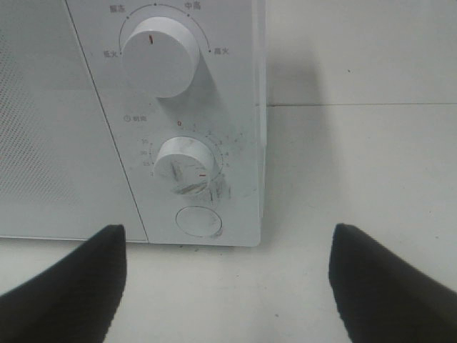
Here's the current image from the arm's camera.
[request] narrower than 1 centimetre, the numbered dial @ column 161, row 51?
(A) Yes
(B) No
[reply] B
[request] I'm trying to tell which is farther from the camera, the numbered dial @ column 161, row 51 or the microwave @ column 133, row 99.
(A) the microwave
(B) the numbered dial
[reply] A
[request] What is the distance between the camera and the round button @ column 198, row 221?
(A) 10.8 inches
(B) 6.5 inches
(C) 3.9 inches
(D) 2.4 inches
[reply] A
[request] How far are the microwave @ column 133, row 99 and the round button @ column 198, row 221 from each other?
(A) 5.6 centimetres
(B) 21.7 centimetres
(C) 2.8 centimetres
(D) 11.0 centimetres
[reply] D
